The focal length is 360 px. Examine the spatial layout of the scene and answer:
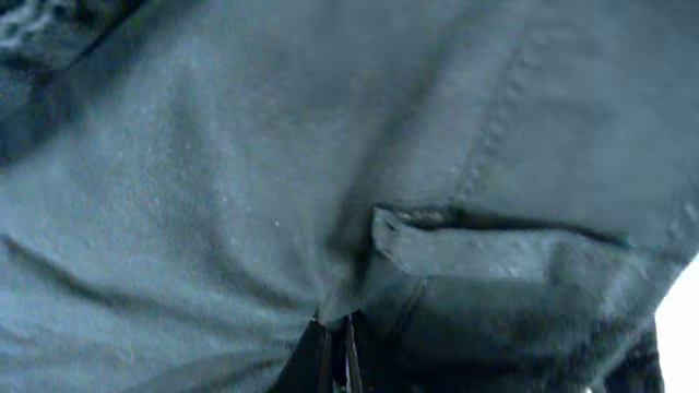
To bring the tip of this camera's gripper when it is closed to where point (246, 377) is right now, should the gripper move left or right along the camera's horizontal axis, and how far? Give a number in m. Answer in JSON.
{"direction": "left", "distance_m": 0.031}

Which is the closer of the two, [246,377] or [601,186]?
[601,186]

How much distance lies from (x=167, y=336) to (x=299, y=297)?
5.0 centimetres

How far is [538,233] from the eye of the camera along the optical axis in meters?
0.083

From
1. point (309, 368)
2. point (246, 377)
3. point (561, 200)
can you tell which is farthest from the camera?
point (246, 377)

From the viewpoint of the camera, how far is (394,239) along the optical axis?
88 mm

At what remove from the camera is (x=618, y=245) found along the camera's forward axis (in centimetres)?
8.1

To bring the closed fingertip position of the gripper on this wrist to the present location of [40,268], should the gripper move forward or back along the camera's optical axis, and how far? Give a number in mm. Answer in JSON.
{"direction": "forward", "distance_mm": 27}

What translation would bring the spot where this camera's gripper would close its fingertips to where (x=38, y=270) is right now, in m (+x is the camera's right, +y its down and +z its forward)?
(-0.107, -0.009, 0.028)

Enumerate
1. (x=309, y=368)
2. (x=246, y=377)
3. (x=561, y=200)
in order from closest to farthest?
(x=309, y=368) → (x=561, y=200) → (x=246, y=377)

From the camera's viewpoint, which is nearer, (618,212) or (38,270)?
(618,212)

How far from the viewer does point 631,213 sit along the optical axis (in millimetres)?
79

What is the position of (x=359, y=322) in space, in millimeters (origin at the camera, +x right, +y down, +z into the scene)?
(3, 29, 81)

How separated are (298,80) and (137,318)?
92mm

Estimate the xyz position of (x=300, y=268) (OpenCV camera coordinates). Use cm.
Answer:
(-1.2, 2.0, 9.5)

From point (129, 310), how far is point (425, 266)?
0.315 ft

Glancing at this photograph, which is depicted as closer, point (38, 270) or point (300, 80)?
point (300, 80)

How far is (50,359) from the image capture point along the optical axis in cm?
13.0

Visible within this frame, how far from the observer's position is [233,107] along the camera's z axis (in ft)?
0.304

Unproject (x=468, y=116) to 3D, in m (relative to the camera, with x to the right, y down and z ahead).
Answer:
(0.029, -0.019, 0.083)

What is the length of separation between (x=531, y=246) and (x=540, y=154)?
22 mm

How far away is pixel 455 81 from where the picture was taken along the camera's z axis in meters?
0.081

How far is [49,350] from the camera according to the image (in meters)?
0.129

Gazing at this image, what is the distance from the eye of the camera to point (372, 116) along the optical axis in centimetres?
8.7

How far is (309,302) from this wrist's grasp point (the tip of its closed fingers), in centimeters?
1.1

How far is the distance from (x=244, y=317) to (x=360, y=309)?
0.034 meters

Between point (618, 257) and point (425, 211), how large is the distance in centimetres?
4.5
